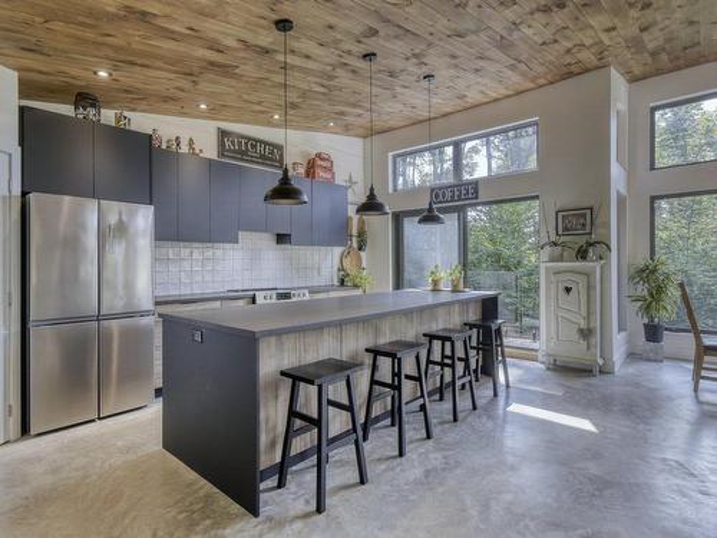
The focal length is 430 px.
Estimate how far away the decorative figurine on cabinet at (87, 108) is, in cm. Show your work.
Endpoints: (87, 92), (87, 119)
Real size ≈ 25.0 cm
Apparent size = 119 - 92 = 27 px
Depth = focal length · real size / apparent size = 430 · 25.0 / 27 = 398.1 cm
